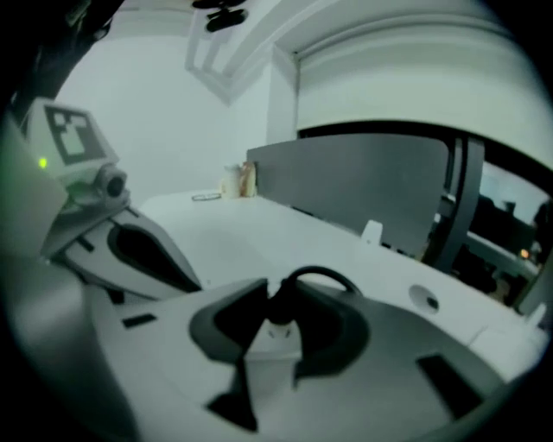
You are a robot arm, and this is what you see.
[request] the depth at the spot at pixel (x=351, y=153) in cm? Reply in plain English.
[reply] Seen from the camera, the spot at pixel (x=351, y=153) lies at a depth of 27.5 cm.
[request] What's farther from the viewpoint: the spot at pixel (x=238, y=199) or the spot at pixel (x=185, y=136)? Reply in plain English.
[reply] Ranking the spot at pixel (x=238, y=199) and the spot at pixel (x=185, y=136) by depth, the farther comes out as the spot at pixel (x=185, y=136).
[request] Give me the depth of the spot at pixel (x=262, y=199). [cm] Reply in plain English.
[reply] As far as I can tell, the spot at pixel (x=262, y=199) is 62.1 cm from the camera.
[request] Find the depth of the spot at pixel (x=361, y=278). [cm] Reply in plain English.
[reply] The z-distance from the camera to the spot at pixel (x=361, y=278) is 18.2 cm.
